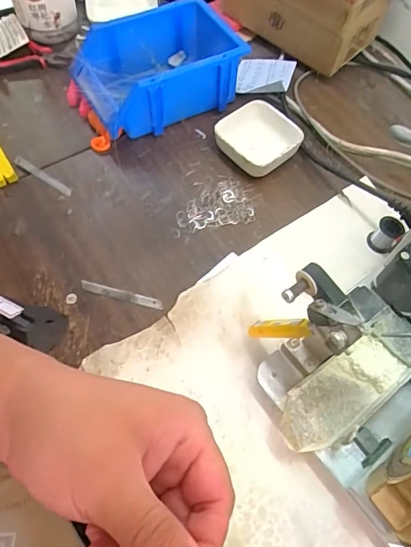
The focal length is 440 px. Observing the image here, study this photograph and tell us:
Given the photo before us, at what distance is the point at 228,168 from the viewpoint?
51.0 centimetres

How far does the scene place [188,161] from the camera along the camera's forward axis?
1.665ft

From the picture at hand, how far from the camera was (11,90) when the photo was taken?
1.838ft

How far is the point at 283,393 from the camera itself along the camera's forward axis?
37.0 centimetres

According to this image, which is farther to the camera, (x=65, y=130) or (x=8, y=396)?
(x=65, y=130)

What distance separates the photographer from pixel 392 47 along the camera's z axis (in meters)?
0.606

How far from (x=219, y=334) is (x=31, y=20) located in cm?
47.7

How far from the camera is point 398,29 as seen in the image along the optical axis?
57.4 centimetres

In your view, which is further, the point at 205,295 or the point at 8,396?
the point at 205,295

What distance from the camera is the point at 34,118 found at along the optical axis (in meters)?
0.538

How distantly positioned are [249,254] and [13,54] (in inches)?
16.29

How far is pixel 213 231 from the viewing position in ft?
1.526

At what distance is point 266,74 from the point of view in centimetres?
57.4

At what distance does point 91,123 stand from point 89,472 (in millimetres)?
410

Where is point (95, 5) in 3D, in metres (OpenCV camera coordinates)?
(-0.164, -0.401, 0.637)

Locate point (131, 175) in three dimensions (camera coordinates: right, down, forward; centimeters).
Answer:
(-8.4, -11.2, 49.6)

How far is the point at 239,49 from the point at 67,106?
222 mm

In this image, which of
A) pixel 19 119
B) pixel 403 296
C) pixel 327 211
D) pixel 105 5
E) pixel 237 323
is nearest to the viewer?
pixel 403 296

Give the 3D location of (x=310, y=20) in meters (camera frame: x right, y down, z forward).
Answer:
(0.132, -0.318, 0.522)

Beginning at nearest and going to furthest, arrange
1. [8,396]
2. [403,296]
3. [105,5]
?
[8,396] → [403,296] → [105,5]

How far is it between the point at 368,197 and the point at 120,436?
1.282 ft

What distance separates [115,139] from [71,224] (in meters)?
0.119

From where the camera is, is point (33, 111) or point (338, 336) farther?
point (33, 111)
